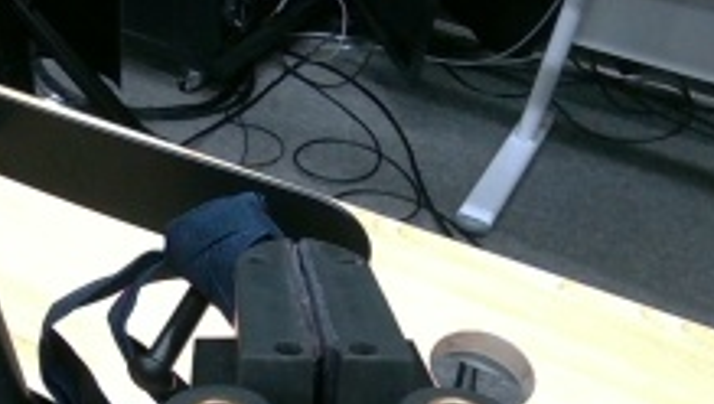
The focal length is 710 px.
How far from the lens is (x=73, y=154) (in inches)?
5.77

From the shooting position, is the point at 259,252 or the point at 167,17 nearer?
the point at 259,252

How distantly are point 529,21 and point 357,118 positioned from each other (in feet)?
1.76

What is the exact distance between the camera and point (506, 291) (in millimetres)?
396

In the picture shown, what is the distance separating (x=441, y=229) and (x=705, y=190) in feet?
1.99

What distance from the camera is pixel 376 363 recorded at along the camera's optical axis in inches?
3.17

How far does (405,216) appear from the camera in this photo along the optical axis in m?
1.50

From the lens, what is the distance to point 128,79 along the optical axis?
5.605 feet

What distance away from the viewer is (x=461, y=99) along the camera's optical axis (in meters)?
1.87

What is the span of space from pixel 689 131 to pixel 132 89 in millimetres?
1331

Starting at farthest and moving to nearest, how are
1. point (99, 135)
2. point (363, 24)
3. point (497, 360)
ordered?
1. point (363, 24)
2. point (497, 360)
3. point (99, 135)

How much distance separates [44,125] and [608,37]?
1.53m

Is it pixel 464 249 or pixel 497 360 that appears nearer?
pixel 497 360

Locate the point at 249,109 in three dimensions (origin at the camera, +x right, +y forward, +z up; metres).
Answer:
(-0.266, 1.734, 0.224)

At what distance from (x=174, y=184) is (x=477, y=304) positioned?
10.63 inches

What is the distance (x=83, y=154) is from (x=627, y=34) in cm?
152.4

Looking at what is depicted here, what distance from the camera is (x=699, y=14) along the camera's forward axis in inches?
57.42

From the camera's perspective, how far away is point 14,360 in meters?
0.24

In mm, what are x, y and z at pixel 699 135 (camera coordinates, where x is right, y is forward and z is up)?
(790, 1846, 149)

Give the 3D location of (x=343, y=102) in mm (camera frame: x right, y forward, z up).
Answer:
(-40, 1802, 242)

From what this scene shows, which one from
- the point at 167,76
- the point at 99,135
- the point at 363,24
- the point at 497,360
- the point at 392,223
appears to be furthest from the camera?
the point at 363,24

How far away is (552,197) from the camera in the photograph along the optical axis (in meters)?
1.59

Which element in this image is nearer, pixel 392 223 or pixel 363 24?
pixel 392 223
